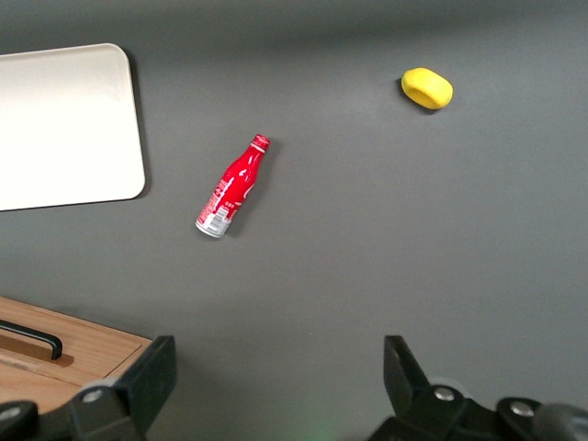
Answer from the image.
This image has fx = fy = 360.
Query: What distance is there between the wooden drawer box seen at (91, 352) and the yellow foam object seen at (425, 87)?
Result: About 687 millimeters.
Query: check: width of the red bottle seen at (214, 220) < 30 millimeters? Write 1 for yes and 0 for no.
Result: 0
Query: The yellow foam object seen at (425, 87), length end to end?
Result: Approximately 84 millimeters.
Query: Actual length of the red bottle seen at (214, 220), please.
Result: Roughly 185 millimeters.
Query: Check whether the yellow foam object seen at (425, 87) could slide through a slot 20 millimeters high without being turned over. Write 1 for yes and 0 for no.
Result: 0
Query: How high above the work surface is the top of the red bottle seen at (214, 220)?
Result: It reaches 52 millimeters.
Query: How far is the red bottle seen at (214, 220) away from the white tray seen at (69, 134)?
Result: I'd say 318 millimeters.
